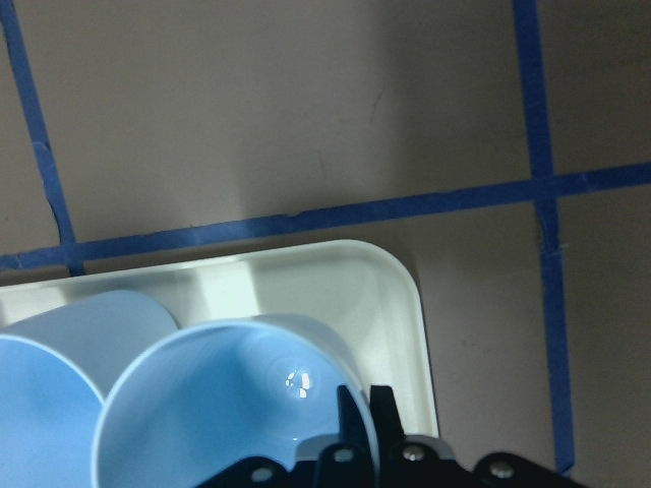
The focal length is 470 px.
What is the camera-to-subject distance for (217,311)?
0.802ft

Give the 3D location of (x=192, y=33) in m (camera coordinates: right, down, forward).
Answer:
(-0.063, -0.099, 0.220)

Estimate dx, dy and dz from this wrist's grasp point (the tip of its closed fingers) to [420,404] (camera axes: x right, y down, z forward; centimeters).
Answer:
(3.5, 2.4, 8.4)

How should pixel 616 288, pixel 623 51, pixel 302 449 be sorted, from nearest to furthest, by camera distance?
pixel 302 449 < pixel 623 51 < pixel 616 288

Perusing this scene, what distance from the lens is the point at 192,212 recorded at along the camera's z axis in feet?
0.783

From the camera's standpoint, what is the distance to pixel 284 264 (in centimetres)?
23.5

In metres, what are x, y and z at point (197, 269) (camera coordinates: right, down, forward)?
(-0.066, 0.012, 0.241)

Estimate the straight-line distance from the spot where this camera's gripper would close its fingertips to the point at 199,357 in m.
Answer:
0.069

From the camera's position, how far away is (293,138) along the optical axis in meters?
0.226

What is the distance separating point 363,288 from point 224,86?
4.63 inches

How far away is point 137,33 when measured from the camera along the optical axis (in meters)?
0.223

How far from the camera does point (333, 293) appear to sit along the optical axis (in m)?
0.236

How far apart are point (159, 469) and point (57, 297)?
13.5cm

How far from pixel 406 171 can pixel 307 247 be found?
0.060 meters

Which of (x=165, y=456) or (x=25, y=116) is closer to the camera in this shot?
(x=165, y=456)

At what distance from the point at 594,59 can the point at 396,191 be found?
4.02 inches

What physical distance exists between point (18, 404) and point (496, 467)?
0.604ft

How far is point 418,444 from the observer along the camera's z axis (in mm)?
115

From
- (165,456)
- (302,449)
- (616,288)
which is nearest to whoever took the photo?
(302,449)

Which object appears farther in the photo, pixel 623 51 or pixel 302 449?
pixel 623 51

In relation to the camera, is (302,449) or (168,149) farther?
(168,149)

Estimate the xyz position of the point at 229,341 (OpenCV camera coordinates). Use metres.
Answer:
(-0.043, 0.041, 0.204)

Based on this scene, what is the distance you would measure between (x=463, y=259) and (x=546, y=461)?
119mm

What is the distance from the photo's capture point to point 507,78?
0.210 m

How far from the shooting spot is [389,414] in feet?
0.448

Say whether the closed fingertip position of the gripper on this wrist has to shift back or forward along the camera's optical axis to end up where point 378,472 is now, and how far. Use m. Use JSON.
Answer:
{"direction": "back", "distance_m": 0.047}

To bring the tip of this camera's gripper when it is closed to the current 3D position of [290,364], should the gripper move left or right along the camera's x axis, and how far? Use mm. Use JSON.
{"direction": "left", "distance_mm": 30}
